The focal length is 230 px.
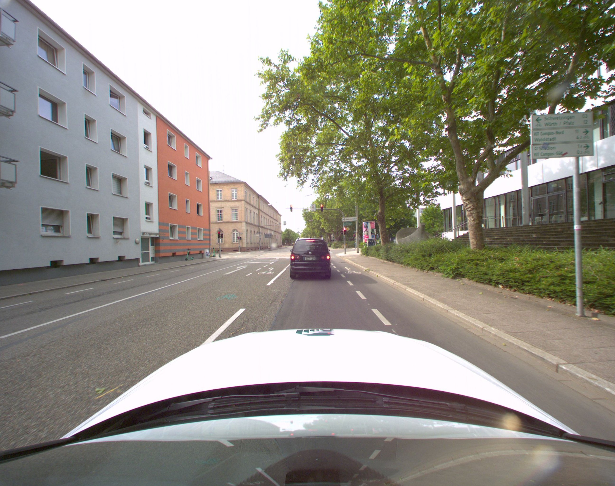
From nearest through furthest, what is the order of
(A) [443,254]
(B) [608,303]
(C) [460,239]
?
(B) [608,303], (A) [443,254], (C) [460,239]

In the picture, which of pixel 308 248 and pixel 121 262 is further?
pixel 121 262

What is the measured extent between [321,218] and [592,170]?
4537cm

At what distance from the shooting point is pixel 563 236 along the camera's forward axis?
434 inches

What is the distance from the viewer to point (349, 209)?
46.6 meters

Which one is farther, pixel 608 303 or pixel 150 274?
pixel 150 274

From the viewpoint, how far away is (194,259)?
24645mm

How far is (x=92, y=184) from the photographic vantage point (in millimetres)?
13468

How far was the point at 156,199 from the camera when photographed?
18671 millimetres

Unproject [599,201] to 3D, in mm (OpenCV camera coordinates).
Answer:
(18717, -2561, 14979)

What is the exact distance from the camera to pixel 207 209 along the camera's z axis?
2785cm

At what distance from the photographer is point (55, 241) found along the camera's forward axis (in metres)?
11.2

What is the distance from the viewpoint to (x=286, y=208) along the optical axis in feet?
90.9

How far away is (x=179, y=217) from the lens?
71.8ft

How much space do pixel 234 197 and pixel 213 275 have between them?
121 feet

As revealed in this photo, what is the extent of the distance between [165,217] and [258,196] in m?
38.4

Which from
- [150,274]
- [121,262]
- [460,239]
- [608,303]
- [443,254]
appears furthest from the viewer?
[121,262]

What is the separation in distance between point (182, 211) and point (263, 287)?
1867 centimetres

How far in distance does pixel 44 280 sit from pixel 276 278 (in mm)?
11101

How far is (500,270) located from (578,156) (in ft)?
9.62

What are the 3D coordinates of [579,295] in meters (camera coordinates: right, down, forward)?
(4.87, 0.97, 4.19)

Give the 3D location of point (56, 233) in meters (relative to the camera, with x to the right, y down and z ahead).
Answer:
(-12.81, -0.41, 11.56)

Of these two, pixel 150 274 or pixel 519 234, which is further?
pixel 519 234
